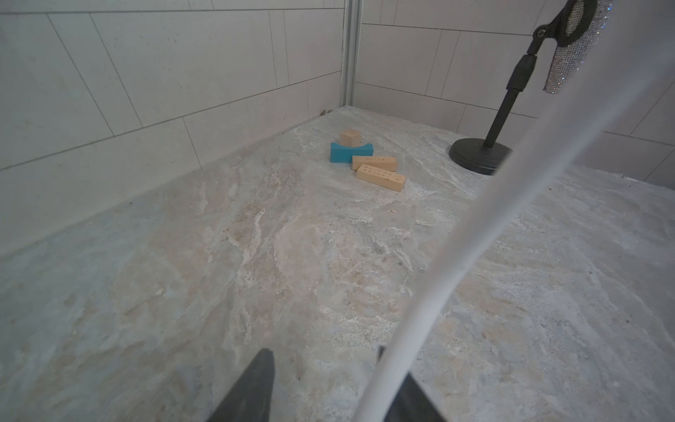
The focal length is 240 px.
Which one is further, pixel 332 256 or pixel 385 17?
pixel 385 17

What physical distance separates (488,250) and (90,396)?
1.255ft

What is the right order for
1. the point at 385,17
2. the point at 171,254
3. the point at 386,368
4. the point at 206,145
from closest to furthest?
the point at 386,368 < the point at 171,254 < the point at 206,145 < the point at 385,17

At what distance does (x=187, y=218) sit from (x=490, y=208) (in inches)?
12.97

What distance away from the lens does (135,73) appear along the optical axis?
0.317 meters

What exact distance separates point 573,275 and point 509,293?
0.086 meters

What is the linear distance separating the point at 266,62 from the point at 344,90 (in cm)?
27.2

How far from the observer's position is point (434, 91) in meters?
0.573

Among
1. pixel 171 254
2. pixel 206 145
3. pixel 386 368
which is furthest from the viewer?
pixel 206 145

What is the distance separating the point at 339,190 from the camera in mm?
357

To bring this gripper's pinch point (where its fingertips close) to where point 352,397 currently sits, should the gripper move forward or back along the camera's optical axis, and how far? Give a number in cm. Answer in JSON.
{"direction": "forward", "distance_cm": 7.5}

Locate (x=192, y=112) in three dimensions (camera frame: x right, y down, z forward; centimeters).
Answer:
(-22.3, -16.7, 38.7)

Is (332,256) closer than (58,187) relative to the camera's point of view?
Yes

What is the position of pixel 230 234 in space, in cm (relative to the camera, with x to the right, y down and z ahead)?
(-11.9, 1.5, 28.7)

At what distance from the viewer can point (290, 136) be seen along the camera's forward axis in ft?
1.614

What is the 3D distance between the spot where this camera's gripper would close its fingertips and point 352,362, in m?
0.109

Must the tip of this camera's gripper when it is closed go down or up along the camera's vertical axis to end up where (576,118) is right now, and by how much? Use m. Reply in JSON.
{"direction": "up", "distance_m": 0.070}

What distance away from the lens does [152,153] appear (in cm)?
36.2

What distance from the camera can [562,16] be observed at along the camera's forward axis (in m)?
0.298

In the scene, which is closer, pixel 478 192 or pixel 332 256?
pixel 332 256

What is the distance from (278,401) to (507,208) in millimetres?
182

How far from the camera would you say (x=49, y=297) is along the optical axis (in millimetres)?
224

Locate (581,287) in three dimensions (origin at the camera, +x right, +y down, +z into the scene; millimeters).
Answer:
(262, 64, 244)

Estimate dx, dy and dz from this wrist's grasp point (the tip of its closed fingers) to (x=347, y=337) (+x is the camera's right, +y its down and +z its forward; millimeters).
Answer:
(17, 43, 106)

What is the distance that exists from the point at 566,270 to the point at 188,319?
0.391 meters

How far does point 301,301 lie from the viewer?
22.5 centimetres

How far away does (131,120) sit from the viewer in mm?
330
